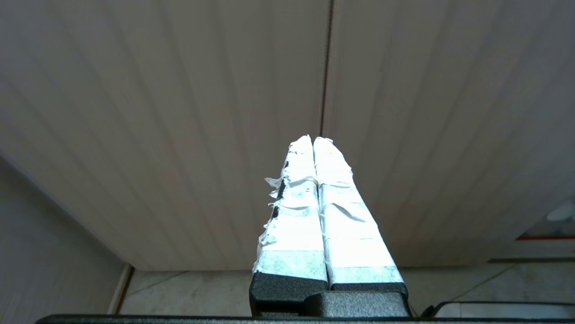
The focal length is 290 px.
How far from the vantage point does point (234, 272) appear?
2.517 ft

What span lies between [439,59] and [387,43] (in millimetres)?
58

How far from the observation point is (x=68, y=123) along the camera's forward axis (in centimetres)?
34.6

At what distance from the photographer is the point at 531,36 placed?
27.0cm

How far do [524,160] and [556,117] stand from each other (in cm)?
8.0

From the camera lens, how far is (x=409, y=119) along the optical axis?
34.4 centimetres

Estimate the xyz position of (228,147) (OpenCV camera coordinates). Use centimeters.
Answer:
(-7.7, -2.3, 37.7)

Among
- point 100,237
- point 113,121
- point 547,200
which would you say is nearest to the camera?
point 113,121

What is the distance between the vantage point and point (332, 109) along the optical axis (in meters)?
0.330

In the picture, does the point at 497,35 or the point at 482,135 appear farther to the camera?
the point at 482,135

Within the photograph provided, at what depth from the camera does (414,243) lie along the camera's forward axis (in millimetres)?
610

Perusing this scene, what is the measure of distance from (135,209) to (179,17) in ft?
1.168

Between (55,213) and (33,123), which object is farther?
(55,213)

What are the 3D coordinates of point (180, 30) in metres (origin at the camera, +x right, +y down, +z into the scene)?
(-0.097, -0.121, 0.261)

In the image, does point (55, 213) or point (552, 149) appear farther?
point (55, 213)

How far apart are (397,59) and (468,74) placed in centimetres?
8.1

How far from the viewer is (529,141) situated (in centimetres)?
37.9

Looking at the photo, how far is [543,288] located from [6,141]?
1107 millimetres

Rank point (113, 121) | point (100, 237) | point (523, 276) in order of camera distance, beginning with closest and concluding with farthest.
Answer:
point (113, 121), point (100, 237), point (523, 276)

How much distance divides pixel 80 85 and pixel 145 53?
0.300ft

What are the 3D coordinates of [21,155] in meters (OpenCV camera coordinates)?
(-0.363, -0.014, 0.394)

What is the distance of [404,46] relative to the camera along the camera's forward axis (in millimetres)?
274

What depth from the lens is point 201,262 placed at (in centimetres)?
68.4
